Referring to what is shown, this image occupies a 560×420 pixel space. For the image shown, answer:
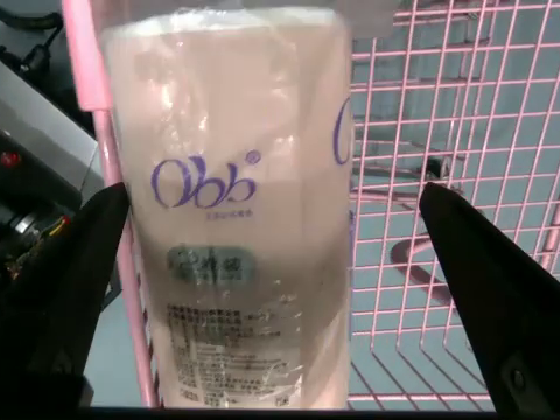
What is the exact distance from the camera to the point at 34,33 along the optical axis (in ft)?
2.265

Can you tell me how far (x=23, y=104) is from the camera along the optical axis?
550 mm

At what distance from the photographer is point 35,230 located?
2.196 ft

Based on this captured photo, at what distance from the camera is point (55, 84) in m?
0.710

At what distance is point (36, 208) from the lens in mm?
644

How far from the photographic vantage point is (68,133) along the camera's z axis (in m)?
0.577

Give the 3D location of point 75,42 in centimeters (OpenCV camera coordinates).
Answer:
(-6.7, -5.5, 11.8)

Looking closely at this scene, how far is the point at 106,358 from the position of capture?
0.951m

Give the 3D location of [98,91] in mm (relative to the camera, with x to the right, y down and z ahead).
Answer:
(-61, -40, 122)

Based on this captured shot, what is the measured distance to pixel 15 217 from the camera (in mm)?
652

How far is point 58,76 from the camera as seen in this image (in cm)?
71.9

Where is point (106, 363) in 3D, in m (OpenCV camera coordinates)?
(-0.453, 0.402, 0.956)
